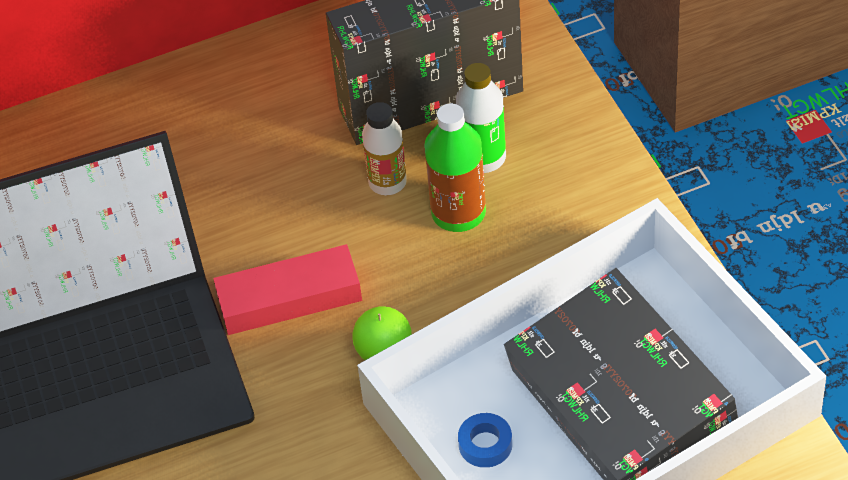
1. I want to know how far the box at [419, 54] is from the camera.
It's roughly 9 ft from the lens.
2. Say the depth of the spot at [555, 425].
8 ft, roughly.
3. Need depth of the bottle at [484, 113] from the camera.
8 ft.
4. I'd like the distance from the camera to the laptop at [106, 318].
The laptop at [106, 318] sits about 8 ft away.
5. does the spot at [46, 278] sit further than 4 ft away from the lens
yes
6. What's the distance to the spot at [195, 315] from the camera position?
It's about 8 ft away.
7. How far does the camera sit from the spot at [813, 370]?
About 8 ft from the camera.
